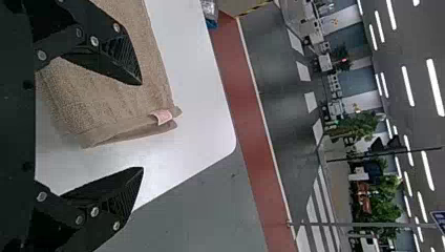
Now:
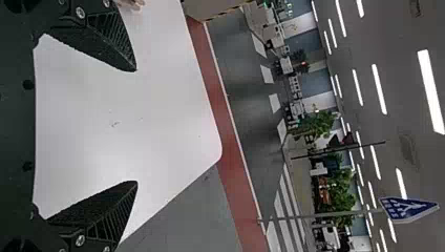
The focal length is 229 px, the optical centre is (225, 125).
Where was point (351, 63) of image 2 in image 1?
[400, 59]
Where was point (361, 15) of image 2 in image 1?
[415, 3]
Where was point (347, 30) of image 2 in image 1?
[397, 23]
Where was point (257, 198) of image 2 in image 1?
[288, 201]
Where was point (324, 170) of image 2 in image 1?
[365, 176]
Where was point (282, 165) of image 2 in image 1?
[317, 168]
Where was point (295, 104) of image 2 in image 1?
[334, 103]
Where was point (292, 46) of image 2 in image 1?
[332, 42]
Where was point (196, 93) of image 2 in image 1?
[207, 83]
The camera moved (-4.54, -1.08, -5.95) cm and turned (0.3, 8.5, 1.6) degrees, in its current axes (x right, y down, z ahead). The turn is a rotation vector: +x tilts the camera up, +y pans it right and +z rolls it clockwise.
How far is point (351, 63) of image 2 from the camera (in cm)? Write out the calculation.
Match in image 1: (400, 59)
Lens distortion: small
Without the rotation = (400, 59) rotated by (-0.3, -8.5, -1.6) degrees = (350, 62)
Disparity in x = 350 - 351 = -1 px, too small to triangulate
Depth by eye ~ 803.0 cm
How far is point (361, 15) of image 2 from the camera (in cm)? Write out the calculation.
Match in image 1: (415, 3)
Lens distortion: small
Without the rotation = (415, 3) rotated by (-0.3, -8.5, -1.6) degrees = (360, 12)
Disparity in y = 12 - 15 = -3 px, too small to triangulate
Depth by eye ~ 554.1 cm
